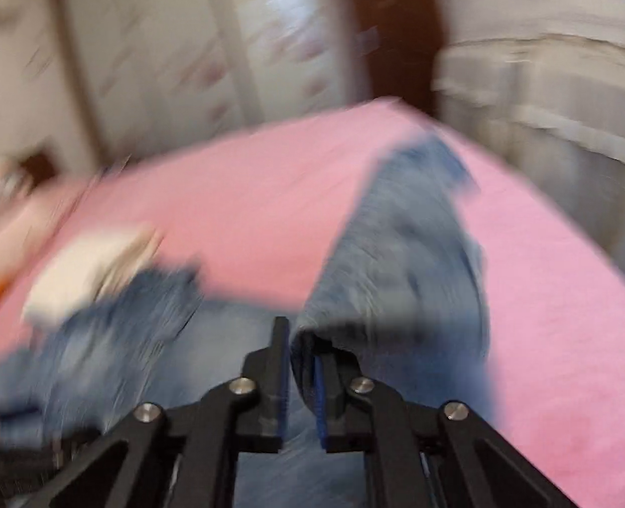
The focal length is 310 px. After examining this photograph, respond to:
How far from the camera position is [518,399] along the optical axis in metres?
0.215

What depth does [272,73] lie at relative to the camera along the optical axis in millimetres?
1829

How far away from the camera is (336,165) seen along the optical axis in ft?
2.536

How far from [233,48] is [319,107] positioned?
0.742 metres

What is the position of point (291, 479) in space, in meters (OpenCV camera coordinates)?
(-0.015, 0.188, 0.207)

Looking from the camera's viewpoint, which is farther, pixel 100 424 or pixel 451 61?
pixel 451 61

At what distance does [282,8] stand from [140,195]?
5.150 ft

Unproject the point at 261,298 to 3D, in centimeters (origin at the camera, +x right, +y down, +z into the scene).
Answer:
(-6.9, 6.2, 41.7)

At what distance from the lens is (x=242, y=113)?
197.8 centimetres

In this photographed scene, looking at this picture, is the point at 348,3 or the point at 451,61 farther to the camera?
the point at 348,3

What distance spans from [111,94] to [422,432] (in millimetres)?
2675

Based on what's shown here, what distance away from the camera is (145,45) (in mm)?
1615

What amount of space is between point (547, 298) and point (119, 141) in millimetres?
2703

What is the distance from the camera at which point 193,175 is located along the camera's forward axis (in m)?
1.035

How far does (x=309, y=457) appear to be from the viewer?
0.220m

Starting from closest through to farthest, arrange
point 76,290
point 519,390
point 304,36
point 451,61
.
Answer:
point 519,390 → point 76,290 → point 451,61 → point 304,36

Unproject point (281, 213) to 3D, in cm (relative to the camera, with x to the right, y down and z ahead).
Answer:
(-6.2, -8.1, 61.5)

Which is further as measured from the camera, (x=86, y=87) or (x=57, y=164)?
(x=86, y=87)

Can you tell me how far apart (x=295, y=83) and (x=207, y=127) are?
2.342 feet

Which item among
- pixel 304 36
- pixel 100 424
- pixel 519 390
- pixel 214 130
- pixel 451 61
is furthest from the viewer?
pixel 214 130

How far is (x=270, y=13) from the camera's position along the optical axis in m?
1.583

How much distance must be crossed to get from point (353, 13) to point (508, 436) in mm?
2723

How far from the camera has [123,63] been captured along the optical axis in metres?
1.668
